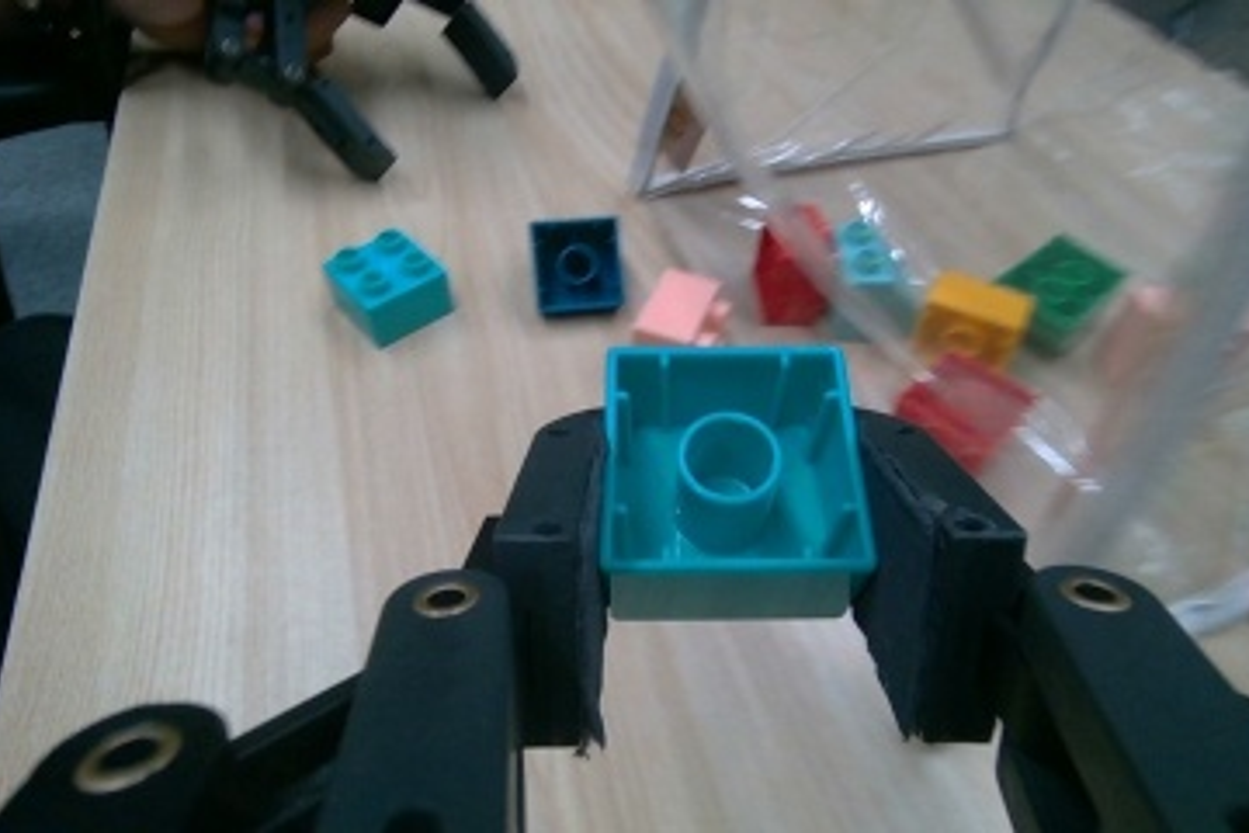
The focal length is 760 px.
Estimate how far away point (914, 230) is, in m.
0.325
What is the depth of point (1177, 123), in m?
0.403
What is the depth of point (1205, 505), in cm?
23.9
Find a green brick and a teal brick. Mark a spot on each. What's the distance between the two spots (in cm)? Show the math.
Green brick: pixel (1070, 275), depth ≈ 27.4 cm
Teal brick: pixel (383, 275), depth ≈ 25.6 cm
Gap across the image ≈ 24.3 cm
Depth gap = 27.4 − 25.6 = 1.8 cm
Straight-line distance = √(gap across the image² + depth gap²) = √(24.3² + 1.8²) = 24.4 cm
